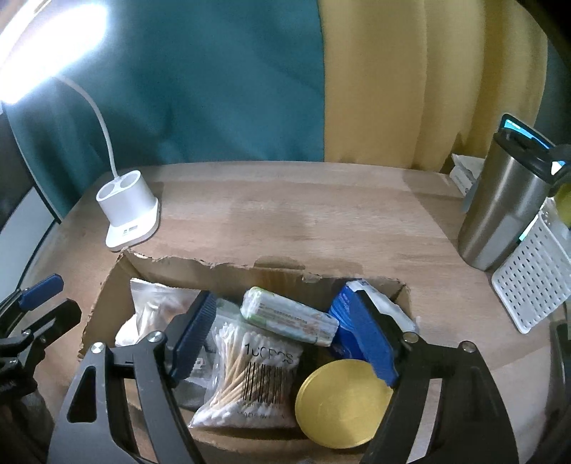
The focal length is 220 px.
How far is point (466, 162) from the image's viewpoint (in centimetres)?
27.5

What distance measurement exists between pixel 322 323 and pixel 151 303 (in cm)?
12.9

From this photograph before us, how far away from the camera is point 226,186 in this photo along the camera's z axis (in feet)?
1.153

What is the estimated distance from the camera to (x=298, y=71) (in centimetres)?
25.3

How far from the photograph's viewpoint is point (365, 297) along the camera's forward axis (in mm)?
101

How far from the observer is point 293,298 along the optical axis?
16.9cm

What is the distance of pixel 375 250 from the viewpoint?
0.789 ft

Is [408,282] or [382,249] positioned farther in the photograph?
[382,249]

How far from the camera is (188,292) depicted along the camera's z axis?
0.541ft

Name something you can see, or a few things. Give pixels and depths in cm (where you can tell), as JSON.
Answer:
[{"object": "white-green tissue pack", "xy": [289, 316], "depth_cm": 13.4}, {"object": "white perforated basket", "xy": [535, 282]}, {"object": "torn cardboard box", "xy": [221, 266], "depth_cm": 15.9}, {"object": "gold-lidded jar", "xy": [343, 403], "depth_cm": 9.0}, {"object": "blue box", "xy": [344, 321]}, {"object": "steel tumbler", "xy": [507, 211]}]

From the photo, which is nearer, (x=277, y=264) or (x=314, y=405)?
(x=314, y=405)

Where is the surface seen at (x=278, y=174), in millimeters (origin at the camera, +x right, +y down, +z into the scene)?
(-8, -100, 361)

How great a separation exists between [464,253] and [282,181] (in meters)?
0.289

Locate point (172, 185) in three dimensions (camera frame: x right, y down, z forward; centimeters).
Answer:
(-21.0, -9.1, 37.2)

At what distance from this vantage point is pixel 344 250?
0.246 m

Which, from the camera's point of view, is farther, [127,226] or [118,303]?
[127,226]

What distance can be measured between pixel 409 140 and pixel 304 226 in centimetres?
23.5

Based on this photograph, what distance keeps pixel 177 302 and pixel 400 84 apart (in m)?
0.368
